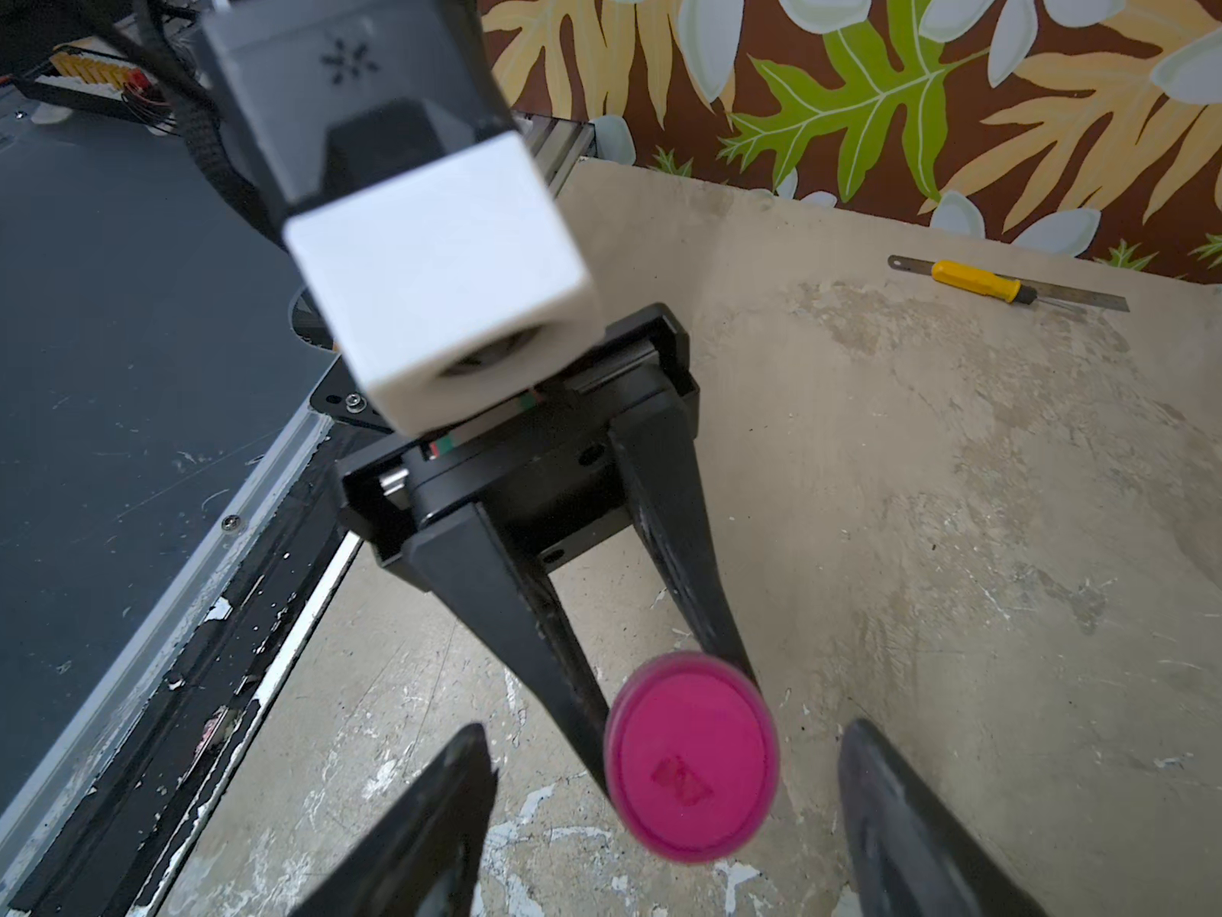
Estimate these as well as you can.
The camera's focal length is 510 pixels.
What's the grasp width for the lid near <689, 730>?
The width of the lid near <689, 730> is 3.2 centimetres.
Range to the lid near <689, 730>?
Measured from the camera, the lid near <689, 730> is 9.7 centimetres away.
